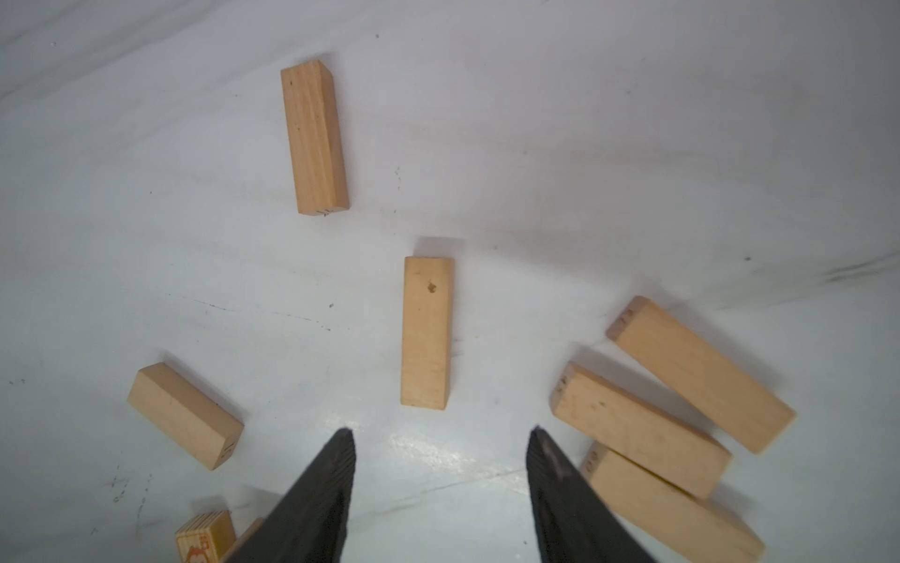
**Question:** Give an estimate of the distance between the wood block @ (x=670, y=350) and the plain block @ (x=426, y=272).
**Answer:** Approximately 12.0 centimeters

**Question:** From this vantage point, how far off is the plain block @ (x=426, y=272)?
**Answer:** Approximately 16.3 centimeters

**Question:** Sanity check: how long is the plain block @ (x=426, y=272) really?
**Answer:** Approximately 7.4 centimeters

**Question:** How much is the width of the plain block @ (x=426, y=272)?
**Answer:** Approximately 2.5 centimeters

